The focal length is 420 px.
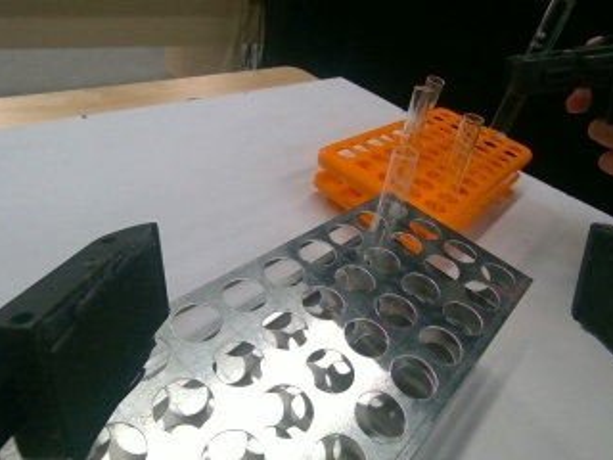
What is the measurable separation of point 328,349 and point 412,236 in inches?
3.83

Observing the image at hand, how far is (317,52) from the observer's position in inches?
57.70

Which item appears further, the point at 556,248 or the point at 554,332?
the point at 556,248

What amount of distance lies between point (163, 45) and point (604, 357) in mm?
1827

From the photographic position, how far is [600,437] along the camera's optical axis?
0.24m

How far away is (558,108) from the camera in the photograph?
3.125ft

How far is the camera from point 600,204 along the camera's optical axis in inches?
36.85

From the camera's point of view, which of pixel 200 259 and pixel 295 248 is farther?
pixel 200 259

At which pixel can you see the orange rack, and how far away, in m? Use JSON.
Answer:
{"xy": [370, 163], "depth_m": 0.351}

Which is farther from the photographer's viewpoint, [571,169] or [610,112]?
[571,169]

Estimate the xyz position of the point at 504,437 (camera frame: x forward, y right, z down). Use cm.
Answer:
(22.7, 11.1, 11.7)

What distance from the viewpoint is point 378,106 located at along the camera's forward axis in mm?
599

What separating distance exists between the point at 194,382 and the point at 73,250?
177 millimetres

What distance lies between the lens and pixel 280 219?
34.2 centimetres

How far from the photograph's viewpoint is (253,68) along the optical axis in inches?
67.95

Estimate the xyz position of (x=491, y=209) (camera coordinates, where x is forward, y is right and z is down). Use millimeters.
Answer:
(431, 196, -21)

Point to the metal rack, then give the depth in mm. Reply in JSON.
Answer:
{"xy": [341, 324], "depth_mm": 173}

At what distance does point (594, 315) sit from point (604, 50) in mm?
286

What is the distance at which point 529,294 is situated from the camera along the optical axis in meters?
0.33
